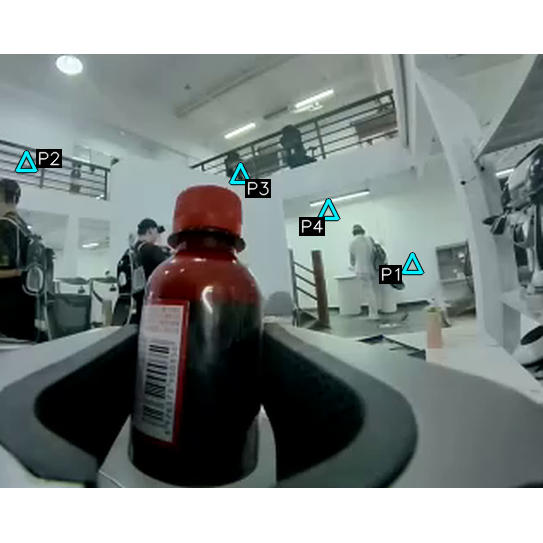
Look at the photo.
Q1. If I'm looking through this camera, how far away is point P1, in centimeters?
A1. about 530 centimetres

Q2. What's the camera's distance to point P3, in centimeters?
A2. about 565 centimetres

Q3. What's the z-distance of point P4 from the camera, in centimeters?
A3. about 570 centimetres

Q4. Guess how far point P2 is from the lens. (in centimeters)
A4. about 346 centimetres

